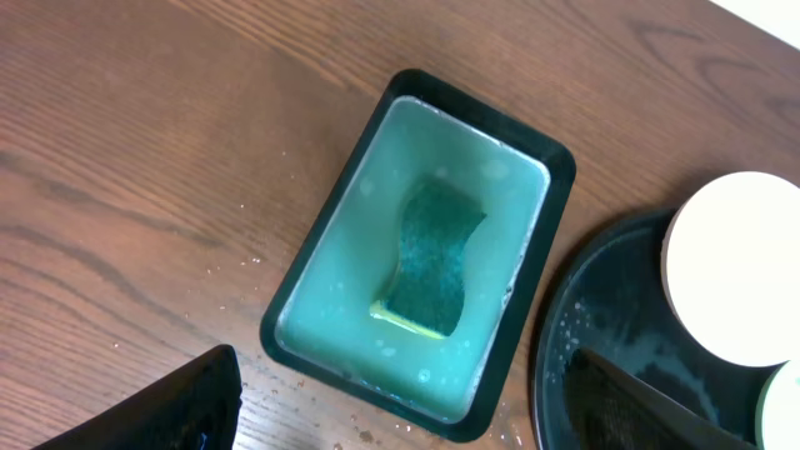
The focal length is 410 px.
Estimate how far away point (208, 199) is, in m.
0.337
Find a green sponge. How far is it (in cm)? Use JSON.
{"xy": [420, 304], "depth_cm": 32.5}
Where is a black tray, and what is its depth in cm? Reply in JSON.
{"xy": [620, 323], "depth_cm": 38.0}
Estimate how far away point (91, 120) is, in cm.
33.3
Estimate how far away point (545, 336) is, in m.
0.360
